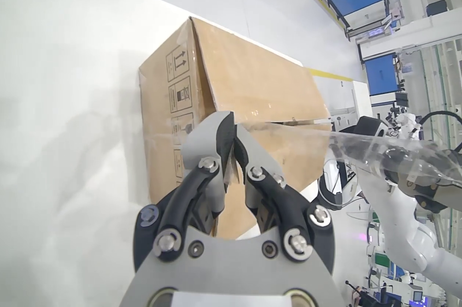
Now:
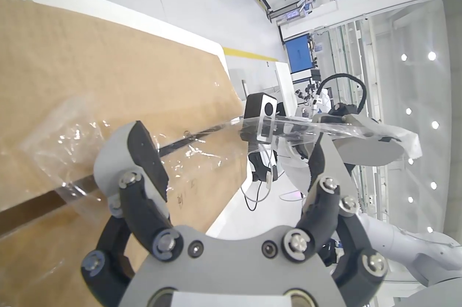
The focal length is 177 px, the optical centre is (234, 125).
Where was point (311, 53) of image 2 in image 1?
[398, 74]
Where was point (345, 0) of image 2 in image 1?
[441, 17]
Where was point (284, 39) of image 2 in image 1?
[364, 58]
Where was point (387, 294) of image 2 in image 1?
out of view
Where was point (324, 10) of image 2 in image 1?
[414, 28]
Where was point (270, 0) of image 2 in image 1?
[350, 19]
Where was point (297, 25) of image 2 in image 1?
[381, 43]
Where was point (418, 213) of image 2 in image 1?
out of view
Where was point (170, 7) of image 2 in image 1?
[254, 31]
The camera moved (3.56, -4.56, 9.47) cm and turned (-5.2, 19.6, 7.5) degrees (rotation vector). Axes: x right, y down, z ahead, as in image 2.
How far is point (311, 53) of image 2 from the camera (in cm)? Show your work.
In image 1: (398, 74)
Lens distortion: too large to triangulate
Estimated depth: about 691.8 cm
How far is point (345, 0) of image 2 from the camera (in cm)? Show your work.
In image 1: (441, 17)
Lens distortion: too large to triangulate
Estimated depth: about 555.8 cm
